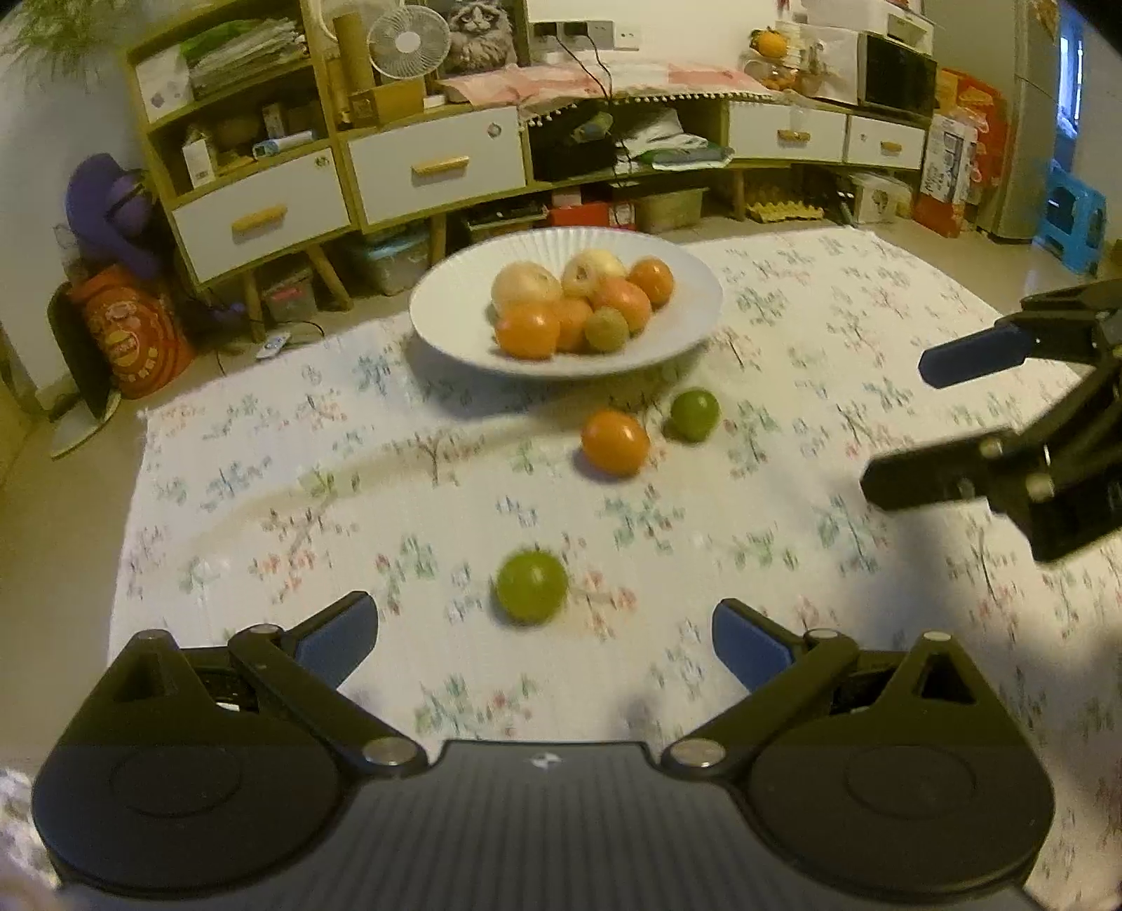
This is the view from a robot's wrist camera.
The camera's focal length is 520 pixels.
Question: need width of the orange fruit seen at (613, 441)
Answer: My estimate is 34 millimeters.

